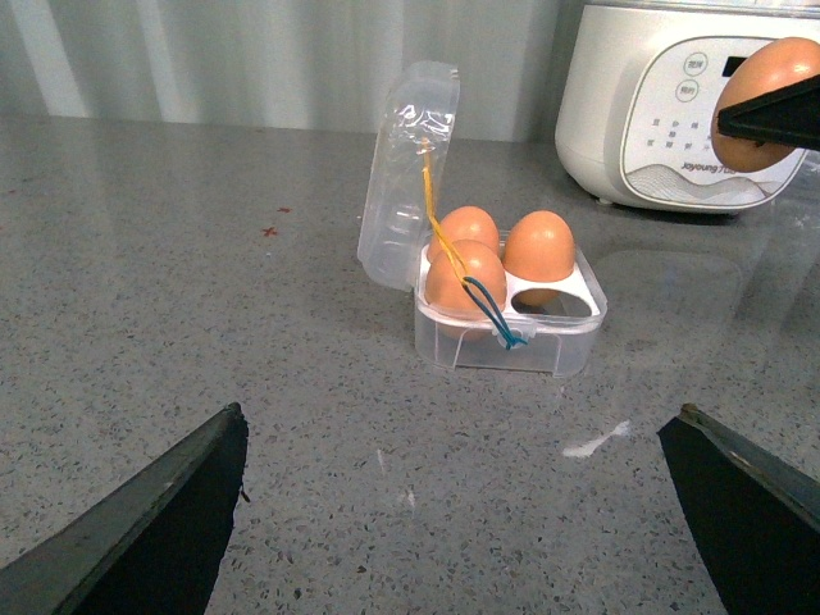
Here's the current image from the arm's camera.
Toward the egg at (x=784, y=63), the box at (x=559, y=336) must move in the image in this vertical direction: up.
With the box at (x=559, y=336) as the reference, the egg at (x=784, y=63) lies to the right in the picture.
